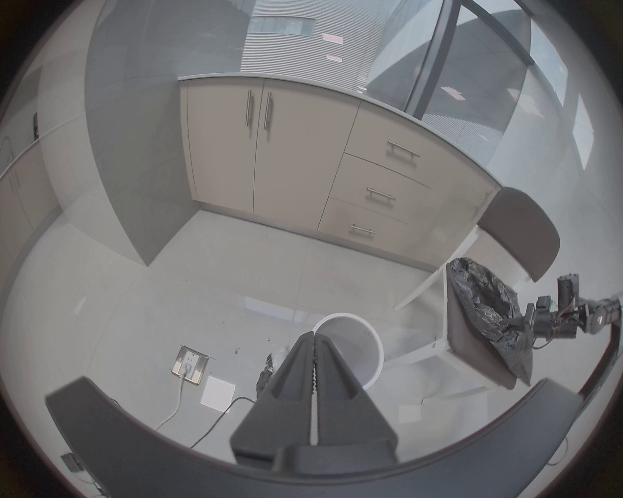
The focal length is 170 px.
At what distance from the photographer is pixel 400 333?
29.25 inches

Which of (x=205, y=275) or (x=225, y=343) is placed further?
(x=205, y=275)

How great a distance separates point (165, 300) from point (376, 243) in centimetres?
111.9

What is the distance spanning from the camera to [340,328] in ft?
1.765

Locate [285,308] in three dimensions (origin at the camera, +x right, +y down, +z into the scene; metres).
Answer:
(-0.115, 0.258, 0.710)

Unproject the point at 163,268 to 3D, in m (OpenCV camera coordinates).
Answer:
(-0.730, 0.095, 0.655)

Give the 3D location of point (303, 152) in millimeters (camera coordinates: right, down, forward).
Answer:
(-33, -410, 653)

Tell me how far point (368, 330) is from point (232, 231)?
0.867 meters

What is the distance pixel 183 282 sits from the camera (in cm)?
65.0

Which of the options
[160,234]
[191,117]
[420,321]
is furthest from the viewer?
[420,321]

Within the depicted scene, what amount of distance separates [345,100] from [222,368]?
3.518 feet

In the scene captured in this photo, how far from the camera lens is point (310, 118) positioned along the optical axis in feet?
1.799

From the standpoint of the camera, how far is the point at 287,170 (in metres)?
0.717

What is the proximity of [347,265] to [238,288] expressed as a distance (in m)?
0.609

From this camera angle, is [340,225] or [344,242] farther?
[344,242]

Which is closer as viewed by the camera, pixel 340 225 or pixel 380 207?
pixel 380 207

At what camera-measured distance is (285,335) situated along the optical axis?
0.630 metres

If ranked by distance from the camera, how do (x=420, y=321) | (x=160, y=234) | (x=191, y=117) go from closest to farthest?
(x=191, y=117) → (x=160, y=234) → (x=420, y=321)

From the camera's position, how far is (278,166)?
708mm

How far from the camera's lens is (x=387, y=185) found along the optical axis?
0.703 meters

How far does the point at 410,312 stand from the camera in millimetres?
845

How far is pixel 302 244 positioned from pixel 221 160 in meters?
0.634

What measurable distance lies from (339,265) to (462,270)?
62.5 centimetres
